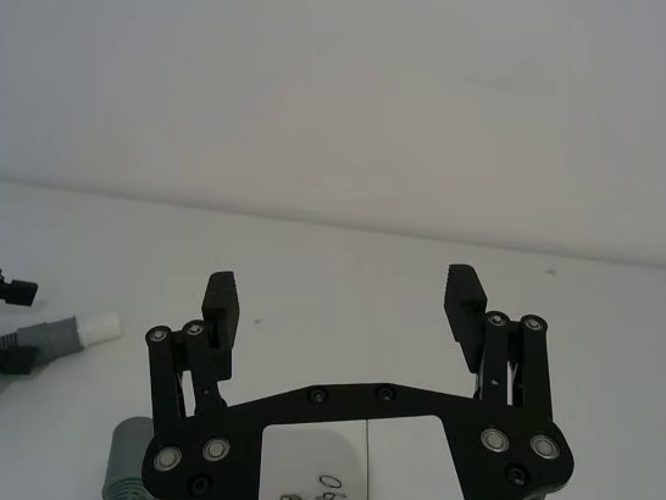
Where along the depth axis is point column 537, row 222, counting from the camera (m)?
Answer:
About 0.496 metres from the camera.
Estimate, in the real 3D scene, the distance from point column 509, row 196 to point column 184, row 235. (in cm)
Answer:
Around 33.5 centimetres, point to point.
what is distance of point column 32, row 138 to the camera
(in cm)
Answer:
The camera is 54.3 centimetres from point column 32, row 138.
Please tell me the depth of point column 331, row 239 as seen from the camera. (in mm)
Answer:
Somewhere near 507 millimetres.
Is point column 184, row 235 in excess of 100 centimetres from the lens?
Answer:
No
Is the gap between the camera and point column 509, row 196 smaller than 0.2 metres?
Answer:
No
